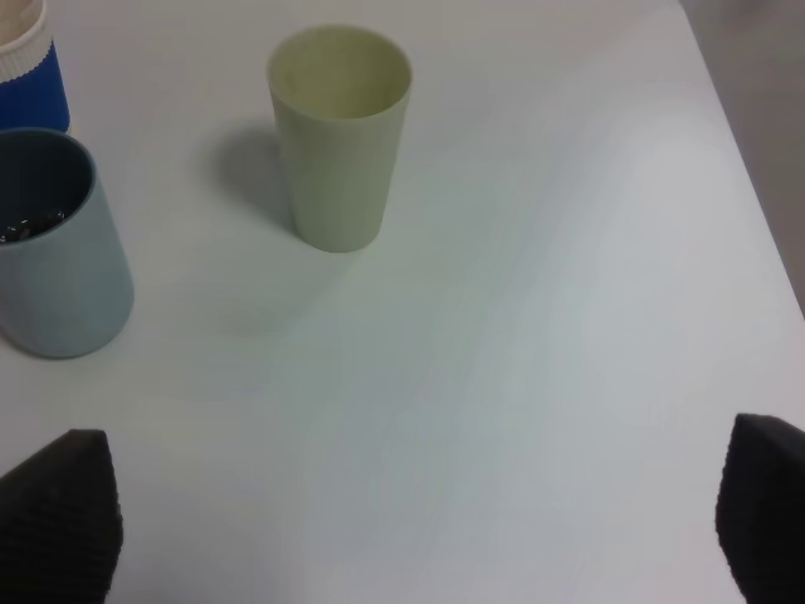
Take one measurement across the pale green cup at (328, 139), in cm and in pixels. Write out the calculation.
Actual span ≈ 6.3 cm
Opposite edges: (281, 148), (401, 127)
Span in the image = √((401 - 281)² + (148 - 127)²) = 122 px
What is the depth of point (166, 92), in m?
0.52
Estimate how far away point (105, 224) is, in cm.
34.3
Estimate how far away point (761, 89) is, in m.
0.73
